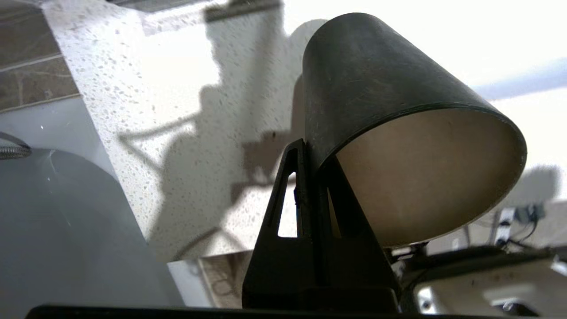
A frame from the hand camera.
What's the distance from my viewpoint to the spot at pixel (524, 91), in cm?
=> 29.1 centimeters
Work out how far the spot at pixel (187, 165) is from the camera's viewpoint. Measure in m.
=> 0.326 meters
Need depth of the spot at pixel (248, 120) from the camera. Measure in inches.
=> 12.0 inches
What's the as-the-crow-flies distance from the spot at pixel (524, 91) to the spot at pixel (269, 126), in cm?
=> 26.4 centimeters
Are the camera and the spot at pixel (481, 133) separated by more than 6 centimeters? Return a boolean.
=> true
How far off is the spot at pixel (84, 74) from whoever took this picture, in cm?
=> 29.4 centimeters
